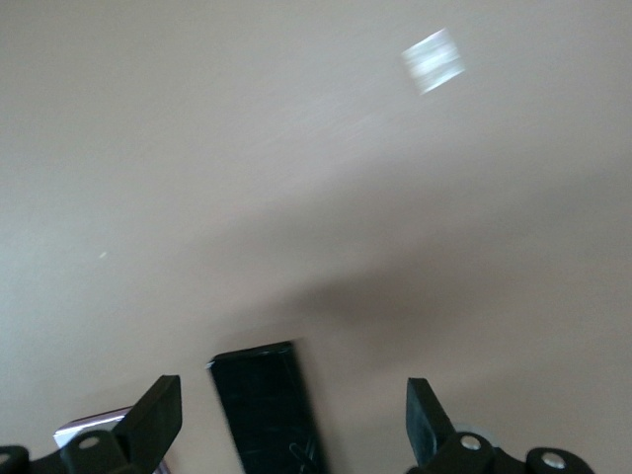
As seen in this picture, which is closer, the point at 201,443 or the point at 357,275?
the point at 357,275

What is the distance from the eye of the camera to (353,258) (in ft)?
0.919

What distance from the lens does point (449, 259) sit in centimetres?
27.3

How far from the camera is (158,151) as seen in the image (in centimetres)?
27.6

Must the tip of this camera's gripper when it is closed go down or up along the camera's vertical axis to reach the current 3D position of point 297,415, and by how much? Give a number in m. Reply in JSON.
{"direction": "down", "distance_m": 0.075}

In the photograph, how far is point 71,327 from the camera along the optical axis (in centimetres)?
31.7

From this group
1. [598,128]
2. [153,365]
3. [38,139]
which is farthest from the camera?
[153,365]

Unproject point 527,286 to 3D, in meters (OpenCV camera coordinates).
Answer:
(0.149, 0.033, 0.272)

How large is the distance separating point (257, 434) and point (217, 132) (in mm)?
238

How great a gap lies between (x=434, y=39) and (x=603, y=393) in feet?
0.931

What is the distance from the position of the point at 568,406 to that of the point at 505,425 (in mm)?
49

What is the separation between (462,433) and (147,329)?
0.889ft

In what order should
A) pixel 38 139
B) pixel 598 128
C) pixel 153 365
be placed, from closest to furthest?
1. pixel 598 128
2. pixel 38 139
3. pixel 153 365

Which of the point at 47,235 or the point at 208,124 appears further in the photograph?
the point at 47,235

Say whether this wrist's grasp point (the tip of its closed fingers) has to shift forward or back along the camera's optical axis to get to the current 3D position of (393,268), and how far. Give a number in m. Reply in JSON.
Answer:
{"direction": "forward", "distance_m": 0.115}

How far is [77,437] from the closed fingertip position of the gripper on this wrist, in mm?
82

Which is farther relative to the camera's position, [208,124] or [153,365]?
[153,365]

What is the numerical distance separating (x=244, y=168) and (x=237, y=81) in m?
0.058

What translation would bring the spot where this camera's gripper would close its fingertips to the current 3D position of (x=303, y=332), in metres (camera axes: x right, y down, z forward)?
(-0.002, 0.009, 0.134)

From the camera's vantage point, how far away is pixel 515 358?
285mm

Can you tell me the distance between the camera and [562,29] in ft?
0.767

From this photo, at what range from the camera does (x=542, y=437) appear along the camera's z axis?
0.297 m

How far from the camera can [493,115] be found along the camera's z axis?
9.80 inches

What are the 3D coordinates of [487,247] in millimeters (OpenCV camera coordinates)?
(119, 4, 269)

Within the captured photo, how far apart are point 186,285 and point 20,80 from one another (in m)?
0.189

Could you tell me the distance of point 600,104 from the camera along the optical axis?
0.791 ft

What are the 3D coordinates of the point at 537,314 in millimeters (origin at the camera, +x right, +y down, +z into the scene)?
(159, 53, 276)
